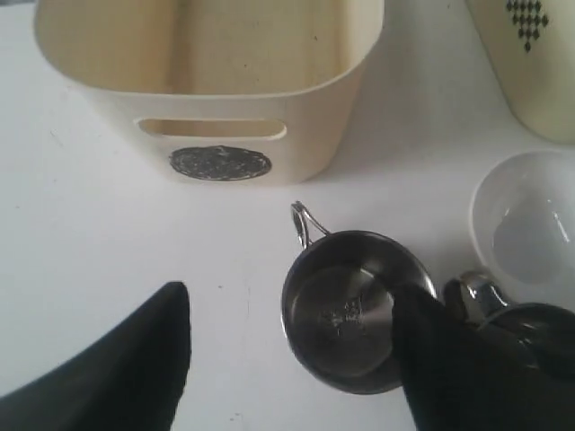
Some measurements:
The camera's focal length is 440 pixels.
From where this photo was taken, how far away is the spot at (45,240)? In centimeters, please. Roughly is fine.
33 centimeters

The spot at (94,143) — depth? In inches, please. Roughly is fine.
14 inches

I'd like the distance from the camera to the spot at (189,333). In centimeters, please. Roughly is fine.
12 centimeters

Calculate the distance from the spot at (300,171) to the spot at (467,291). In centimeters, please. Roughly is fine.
13 centimeters

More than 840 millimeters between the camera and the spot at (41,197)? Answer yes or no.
No

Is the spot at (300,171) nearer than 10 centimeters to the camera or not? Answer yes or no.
No

